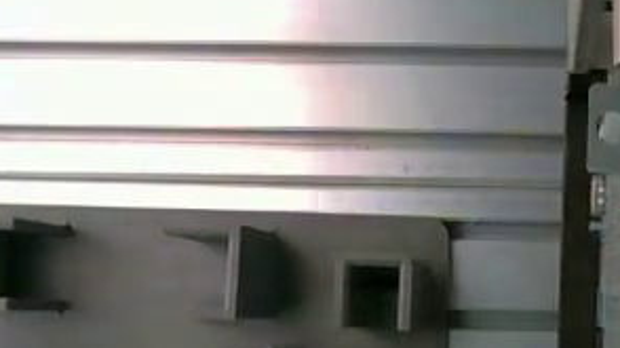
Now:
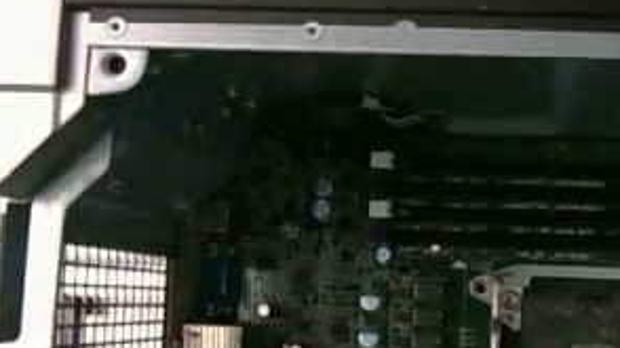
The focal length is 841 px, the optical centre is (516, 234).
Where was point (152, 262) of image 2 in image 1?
hidden
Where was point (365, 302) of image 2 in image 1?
out of view
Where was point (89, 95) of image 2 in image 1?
out of view
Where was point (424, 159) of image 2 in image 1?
out of view
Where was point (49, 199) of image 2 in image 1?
out of view
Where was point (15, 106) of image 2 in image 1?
out of view
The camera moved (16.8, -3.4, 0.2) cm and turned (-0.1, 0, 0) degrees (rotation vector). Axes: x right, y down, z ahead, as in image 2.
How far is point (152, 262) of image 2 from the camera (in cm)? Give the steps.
Same point in image 1: hidden, so can't triangulate
Estimated depth ≈ 30.2 cm
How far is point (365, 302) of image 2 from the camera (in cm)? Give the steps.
Same point in image 1: out of view, so can't triangulate
Estimated depth ≈ 34.1 cm
